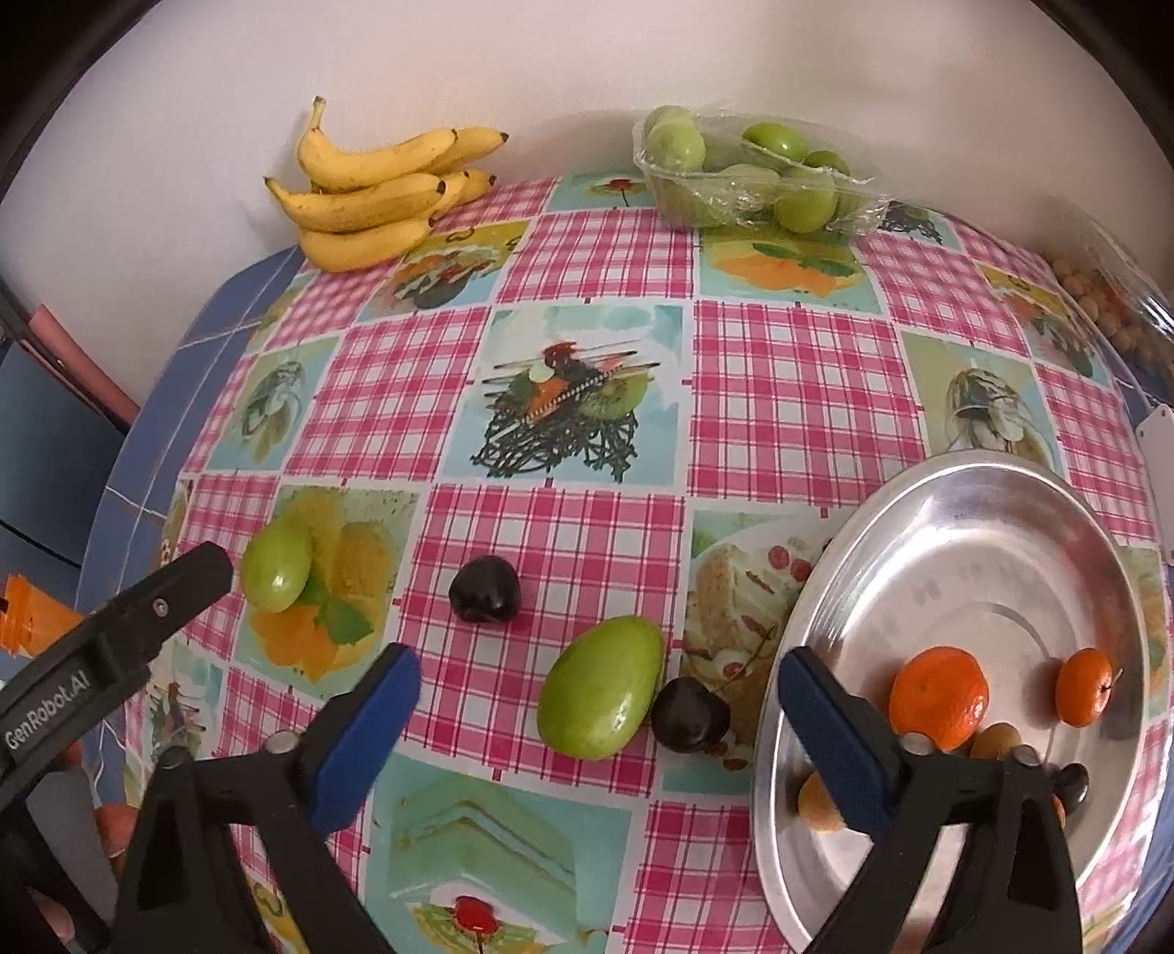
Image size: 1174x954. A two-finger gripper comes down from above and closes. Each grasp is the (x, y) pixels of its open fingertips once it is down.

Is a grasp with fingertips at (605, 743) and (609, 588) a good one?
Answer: No

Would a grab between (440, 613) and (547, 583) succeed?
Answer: Yes

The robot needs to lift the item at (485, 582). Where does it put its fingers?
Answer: [[441, 593], [549, 593]]

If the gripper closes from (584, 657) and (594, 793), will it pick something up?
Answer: No

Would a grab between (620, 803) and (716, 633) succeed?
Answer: No

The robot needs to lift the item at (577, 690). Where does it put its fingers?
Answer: [[541, 652], [677, 721]]

